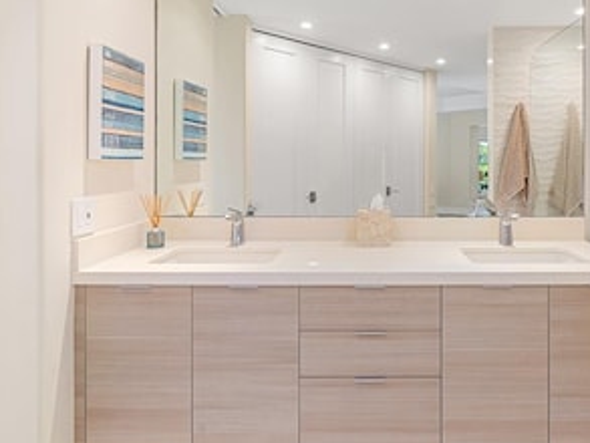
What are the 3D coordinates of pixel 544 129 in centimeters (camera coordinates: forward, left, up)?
(208, -105, 38)

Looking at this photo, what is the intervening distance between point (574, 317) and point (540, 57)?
110 cm

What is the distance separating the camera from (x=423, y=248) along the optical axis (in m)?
2.11

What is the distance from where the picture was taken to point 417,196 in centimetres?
227

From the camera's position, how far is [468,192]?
86.7 inches

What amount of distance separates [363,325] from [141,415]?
74 centimetres

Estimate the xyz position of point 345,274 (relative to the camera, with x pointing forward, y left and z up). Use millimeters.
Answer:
(1706, -170, -158)

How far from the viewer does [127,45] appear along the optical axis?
209cm

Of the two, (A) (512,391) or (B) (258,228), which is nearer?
(A) (512,391)

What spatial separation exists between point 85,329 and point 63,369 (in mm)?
123

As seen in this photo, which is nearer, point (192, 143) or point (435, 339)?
point (435, 339)

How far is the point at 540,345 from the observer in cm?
162

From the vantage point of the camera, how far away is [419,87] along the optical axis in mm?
2227

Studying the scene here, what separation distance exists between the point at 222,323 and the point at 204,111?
100 centimetres

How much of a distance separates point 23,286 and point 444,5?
1819 mm

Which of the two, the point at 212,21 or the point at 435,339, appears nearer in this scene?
the point at 435,339

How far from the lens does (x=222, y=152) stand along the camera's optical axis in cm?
241

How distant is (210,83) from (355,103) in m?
0.63

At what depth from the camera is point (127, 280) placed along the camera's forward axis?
1.82 m

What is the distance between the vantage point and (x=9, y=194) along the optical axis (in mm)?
1676

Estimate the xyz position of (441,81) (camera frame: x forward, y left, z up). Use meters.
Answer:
(2.18, -0.64, 0.60)
